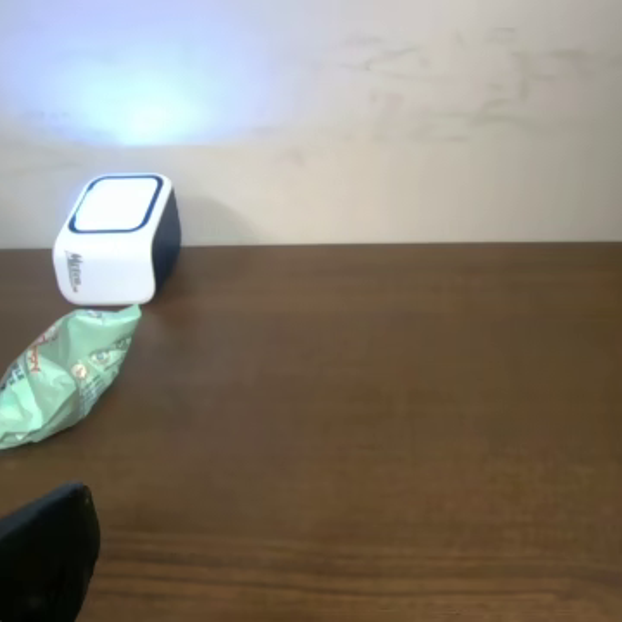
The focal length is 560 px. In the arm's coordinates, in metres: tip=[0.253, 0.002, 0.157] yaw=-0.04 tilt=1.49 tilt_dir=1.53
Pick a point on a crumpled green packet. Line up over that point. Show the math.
Crumpled green packet: pixel (54, 380)
Going straight down, the gripper lands: below the picture
Offset right in the picture ~ -0.203 m
Offset up in the picture ~ 0.218 m
Picture right, in the arm's axes = (cos(yaw), sin(yaw)) = (cos(-0.04), sin(-0.04)) = (0.999, -0.040)
Picture up, in the arm's axes = (-sin(yaw), cos(yaw)) = (0.040, 0.999)
Move = offset right * picture right + offset up * picture up = -0.203 * (0.999, -0.040) + 0.218 * (0.040, 0.999) = (-0.194, 0.226) m
Goal = tip + move = (0.253, 0.002) + (-0.194, 0.226) = (0.059, 0.228) m
Length of the move = sqrt((-0.194)**2 + 0.226**2) = 0.298 m
Lined up before moving (within 0.02 m)? 0.298 >= 0.02, so no
